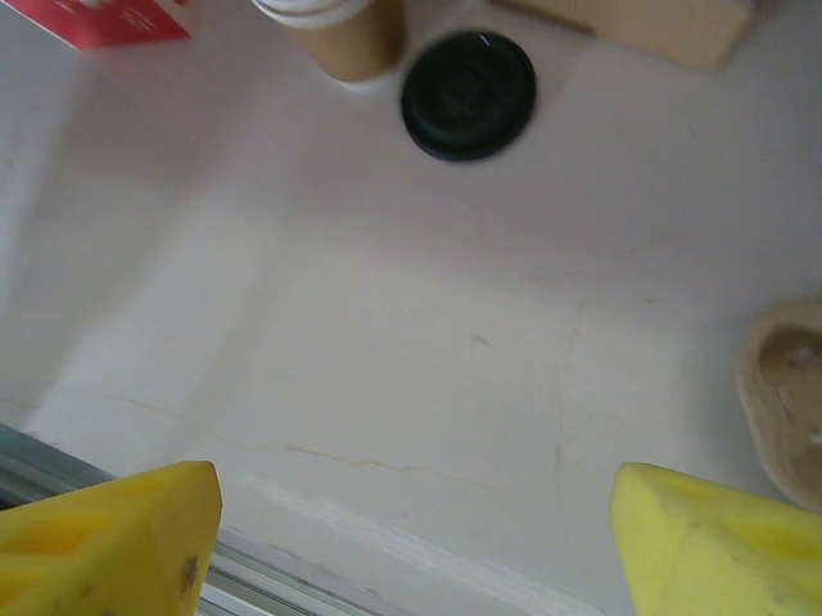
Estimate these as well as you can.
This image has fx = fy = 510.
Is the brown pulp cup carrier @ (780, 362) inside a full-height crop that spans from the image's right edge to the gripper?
yes
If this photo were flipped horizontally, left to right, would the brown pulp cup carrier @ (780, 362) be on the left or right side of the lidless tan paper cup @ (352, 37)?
left
